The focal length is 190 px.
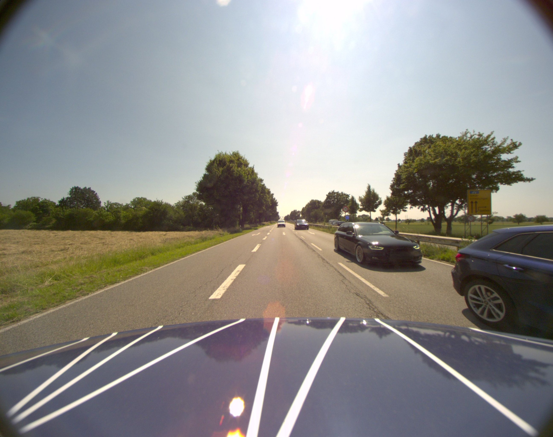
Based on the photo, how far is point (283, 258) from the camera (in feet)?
27.8

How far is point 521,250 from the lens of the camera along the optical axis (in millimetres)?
2385

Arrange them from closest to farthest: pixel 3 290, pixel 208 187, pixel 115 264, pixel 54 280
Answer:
pixel 3 290, pixel 54 280, pixel 115 264, pixel 208 187

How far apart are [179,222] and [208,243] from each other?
41.4 meters

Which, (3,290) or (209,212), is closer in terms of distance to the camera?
(3,290)

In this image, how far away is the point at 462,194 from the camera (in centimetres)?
2076

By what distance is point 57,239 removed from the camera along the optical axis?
89.9 ft

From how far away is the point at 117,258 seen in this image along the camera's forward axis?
8170mm

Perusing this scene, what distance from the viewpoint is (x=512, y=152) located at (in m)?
17.5

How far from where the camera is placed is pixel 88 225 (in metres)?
54.9

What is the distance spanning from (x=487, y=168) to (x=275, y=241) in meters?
21.5

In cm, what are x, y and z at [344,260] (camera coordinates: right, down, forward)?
(270, 160, 782)

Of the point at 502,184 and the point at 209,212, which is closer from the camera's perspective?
the point at 502,184

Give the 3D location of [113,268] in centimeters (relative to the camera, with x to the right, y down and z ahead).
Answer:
(-633, 182, 748)

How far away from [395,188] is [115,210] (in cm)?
6776

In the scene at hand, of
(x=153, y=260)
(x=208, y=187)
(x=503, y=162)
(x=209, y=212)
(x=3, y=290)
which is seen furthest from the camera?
(x=209, y=212)

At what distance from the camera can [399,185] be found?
26217 mm

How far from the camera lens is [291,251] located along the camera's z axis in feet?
33.2

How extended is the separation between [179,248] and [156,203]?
156 feet

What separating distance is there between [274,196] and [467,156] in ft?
183

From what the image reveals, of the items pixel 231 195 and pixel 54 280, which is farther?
pixel 231 195

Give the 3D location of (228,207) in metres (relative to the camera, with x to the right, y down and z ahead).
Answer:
(-8.02, -2.15, 31.58)

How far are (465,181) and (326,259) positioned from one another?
22201 mm
